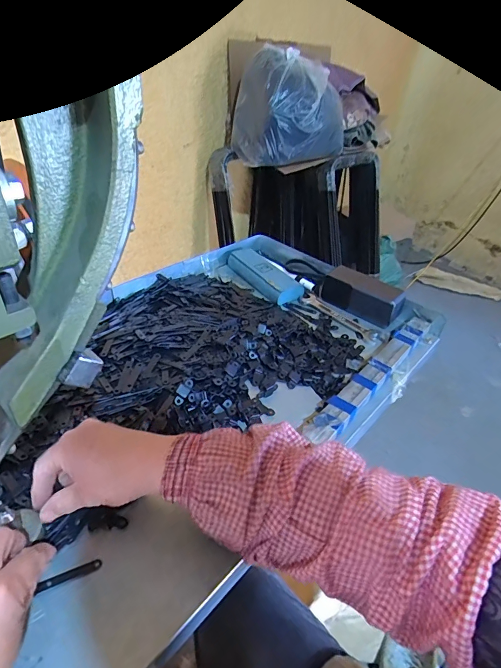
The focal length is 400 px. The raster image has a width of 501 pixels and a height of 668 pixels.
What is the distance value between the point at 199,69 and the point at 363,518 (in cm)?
146.7

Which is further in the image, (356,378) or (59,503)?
(356,378)

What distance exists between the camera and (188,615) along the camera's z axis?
318 mm

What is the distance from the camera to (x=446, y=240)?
2410mm

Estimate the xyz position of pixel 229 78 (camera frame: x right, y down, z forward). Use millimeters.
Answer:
(-75, -900, 1395)

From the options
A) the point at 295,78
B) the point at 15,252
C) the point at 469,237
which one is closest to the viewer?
the point at 15,252

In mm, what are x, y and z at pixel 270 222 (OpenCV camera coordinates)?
(90, -497, 1763)

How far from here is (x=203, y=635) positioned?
1.683 feet

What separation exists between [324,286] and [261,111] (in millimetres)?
837

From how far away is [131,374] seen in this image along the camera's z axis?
48.9cm

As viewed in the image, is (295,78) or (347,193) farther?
(347,193)

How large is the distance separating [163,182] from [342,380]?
1.172 meters

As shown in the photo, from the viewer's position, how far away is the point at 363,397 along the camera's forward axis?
19.45 inches

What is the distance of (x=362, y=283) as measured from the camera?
2.166ft

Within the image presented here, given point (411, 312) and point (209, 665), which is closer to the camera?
point (209, 665)

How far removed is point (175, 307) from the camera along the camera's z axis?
61.6cm

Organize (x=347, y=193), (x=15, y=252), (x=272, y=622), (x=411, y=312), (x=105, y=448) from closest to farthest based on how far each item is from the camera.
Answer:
(x=15, y=252) < (x=105, y=448) < (x=272, y=622) < (x=411, y=312) < (x=347, y=193)

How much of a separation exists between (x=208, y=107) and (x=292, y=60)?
331 millimetres

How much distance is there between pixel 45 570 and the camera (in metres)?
0.328

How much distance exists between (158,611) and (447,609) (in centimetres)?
21.5

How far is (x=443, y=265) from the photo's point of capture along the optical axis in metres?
2.407

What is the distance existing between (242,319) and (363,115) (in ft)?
3.930

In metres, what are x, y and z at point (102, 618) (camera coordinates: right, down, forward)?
(-0.116, 0.222, 0.309)
